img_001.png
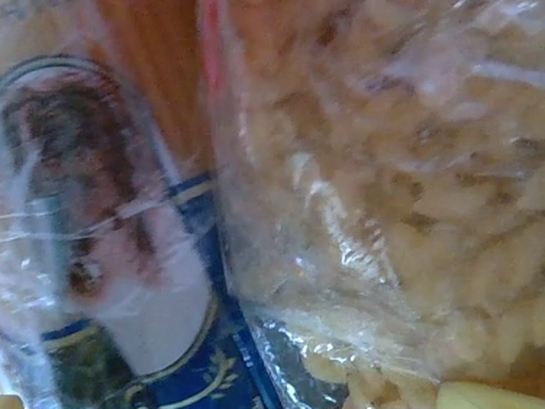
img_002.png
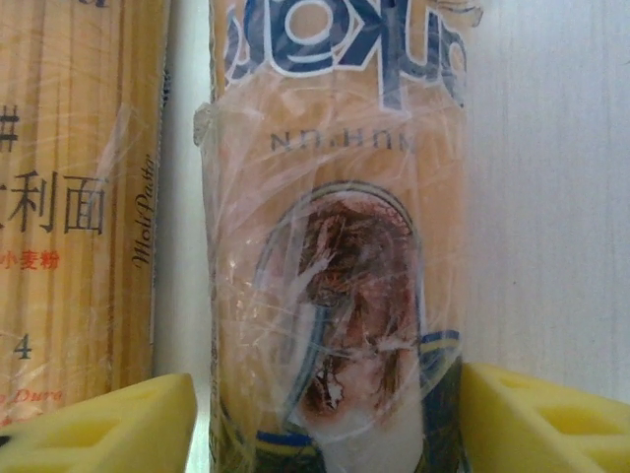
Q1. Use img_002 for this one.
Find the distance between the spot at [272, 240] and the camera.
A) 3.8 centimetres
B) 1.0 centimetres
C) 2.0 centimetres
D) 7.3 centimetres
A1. D

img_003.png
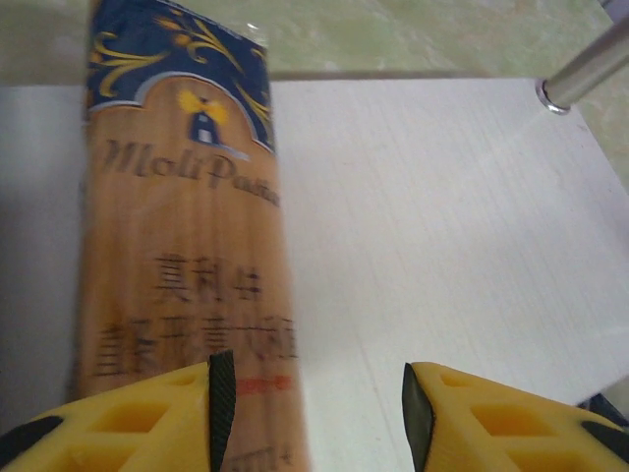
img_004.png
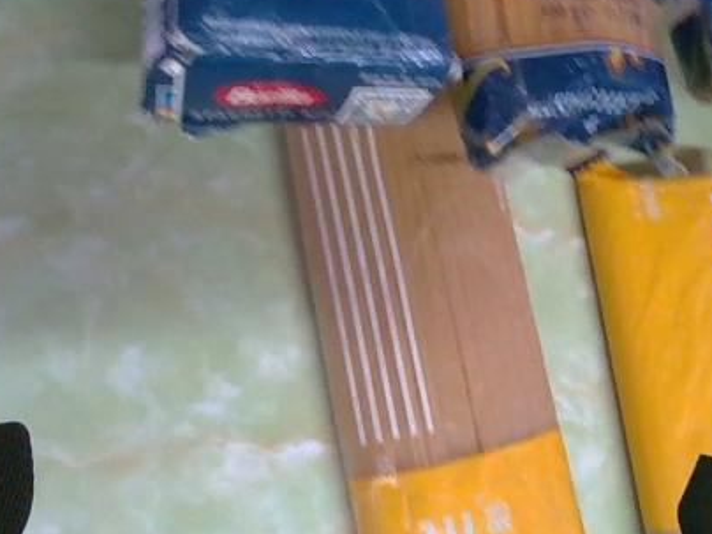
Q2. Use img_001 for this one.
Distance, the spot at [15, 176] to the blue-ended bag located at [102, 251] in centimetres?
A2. 1.9 centimetres

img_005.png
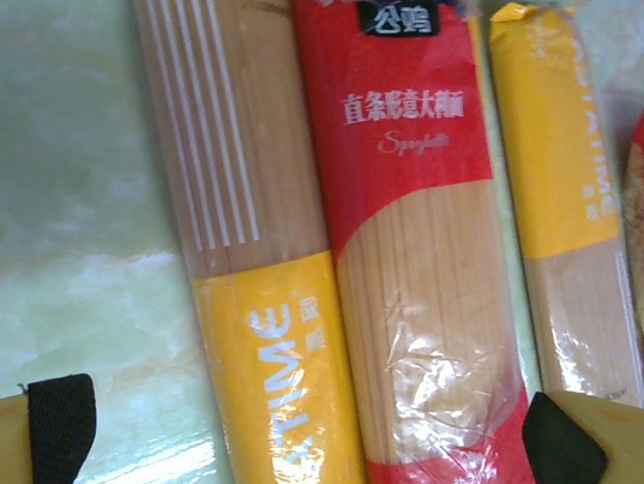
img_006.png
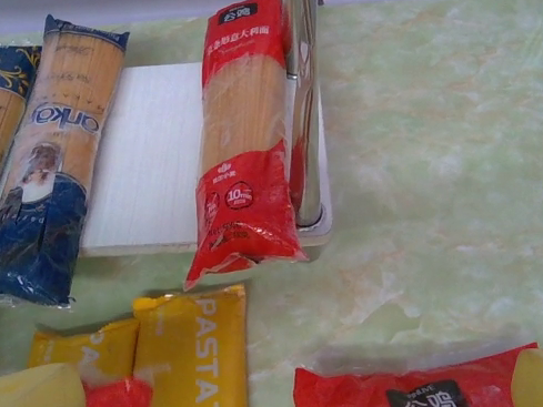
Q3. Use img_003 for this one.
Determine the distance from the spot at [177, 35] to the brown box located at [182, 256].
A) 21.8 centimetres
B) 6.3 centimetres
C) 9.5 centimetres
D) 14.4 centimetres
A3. C

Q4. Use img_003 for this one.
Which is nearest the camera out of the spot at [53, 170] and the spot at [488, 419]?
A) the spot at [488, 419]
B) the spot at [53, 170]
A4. A

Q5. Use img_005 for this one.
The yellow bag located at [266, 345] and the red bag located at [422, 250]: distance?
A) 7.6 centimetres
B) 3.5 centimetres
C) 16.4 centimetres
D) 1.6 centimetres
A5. A

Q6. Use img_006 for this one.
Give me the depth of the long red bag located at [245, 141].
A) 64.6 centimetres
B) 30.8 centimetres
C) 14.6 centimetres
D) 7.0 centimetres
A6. B

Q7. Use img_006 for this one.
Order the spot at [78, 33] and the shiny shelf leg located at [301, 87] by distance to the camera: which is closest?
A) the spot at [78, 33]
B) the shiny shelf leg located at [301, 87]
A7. B

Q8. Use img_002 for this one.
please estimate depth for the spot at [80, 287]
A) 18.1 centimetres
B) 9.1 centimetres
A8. B

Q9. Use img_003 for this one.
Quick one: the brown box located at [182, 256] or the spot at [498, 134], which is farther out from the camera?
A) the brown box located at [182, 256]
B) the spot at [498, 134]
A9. B

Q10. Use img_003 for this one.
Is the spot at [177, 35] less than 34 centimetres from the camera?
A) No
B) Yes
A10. B

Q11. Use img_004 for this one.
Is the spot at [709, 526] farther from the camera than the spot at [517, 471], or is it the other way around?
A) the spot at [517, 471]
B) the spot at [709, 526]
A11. A

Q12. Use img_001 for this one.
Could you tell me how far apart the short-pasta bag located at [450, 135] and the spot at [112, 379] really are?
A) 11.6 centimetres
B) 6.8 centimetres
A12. B

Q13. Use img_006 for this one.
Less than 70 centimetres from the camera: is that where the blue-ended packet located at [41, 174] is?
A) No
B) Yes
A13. B

